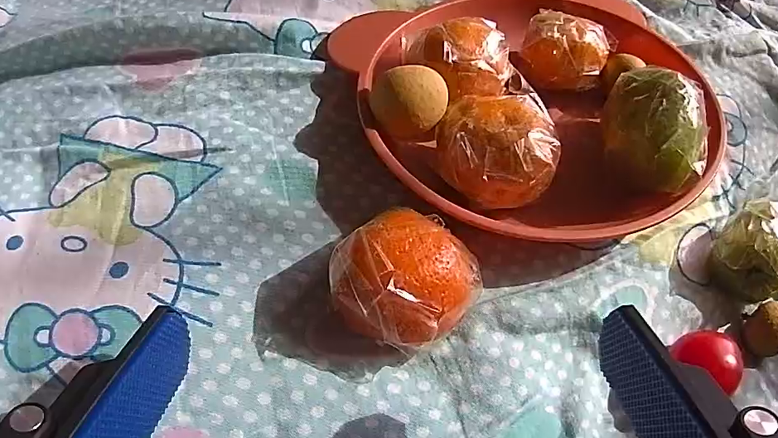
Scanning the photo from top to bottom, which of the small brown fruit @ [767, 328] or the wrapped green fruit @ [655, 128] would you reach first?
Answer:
the wrapped green fruit
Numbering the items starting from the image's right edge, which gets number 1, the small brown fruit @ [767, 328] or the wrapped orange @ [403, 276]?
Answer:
the small brown fruit
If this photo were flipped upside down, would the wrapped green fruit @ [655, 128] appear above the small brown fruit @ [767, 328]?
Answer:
no
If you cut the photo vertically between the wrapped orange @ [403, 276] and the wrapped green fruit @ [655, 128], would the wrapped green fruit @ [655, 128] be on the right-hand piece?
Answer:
yes
